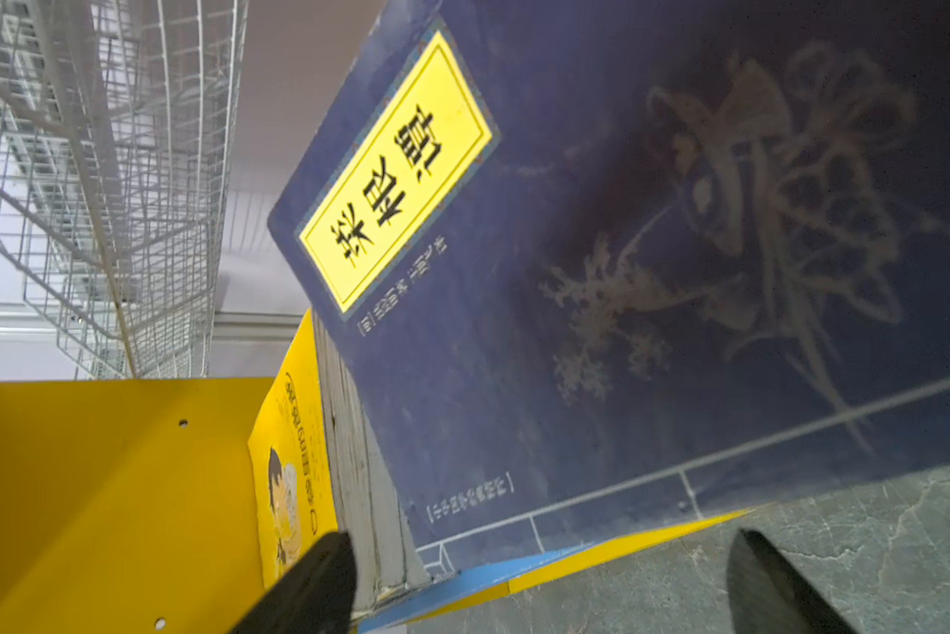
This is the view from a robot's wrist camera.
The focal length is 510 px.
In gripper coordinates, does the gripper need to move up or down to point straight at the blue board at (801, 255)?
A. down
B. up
B. up
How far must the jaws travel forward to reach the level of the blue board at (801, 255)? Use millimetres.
8 millimetres.
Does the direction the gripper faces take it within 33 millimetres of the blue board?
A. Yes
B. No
B. No
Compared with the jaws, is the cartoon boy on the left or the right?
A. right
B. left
B. left
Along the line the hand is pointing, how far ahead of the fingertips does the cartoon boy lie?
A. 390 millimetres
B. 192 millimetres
B. 192 millimetres
